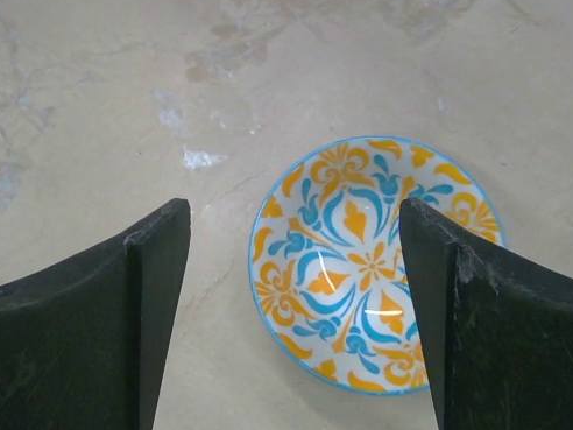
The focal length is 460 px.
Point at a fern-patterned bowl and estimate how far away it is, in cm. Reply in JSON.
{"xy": [330, 289], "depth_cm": 25.6}
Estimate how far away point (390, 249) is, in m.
0.261
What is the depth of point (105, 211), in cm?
29.3
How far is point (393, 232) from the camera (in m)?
0.263
